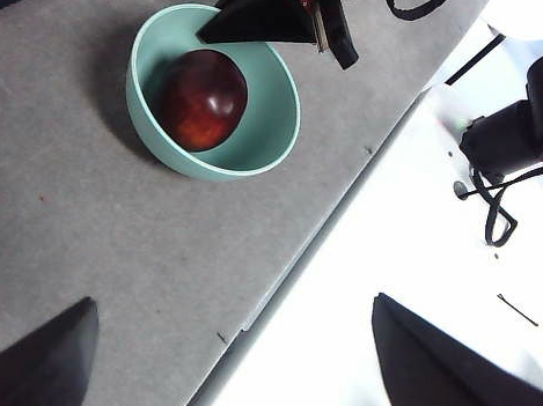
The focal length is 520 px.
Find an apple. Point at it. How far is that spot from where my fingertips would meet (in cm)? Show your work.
Where the fingertips would meet: at (241, 309), depth: about 12.3 cm
Apple: at (203, 96), depth: about 31.8 cm
Forward = object depth - fingertip depth = 31.8 - 12.3 = 19.5 cm
Right of the fingertips: about -2.1 cm
Down from the fingertips: about -8.2 cm
Straight-line distance = sqrt(forward^2 + right^2 + down^2) = sqrt(19.5^2 + (-2.1)^2 + (-8.2)^2) = 21.3 cm
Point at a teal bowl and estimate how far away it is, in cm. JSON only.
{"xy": [265, 135], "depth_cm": 36.5}
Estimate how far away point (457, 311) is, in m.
0.454
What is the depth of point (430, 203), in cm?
48.1
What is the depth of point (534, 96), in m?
0.444
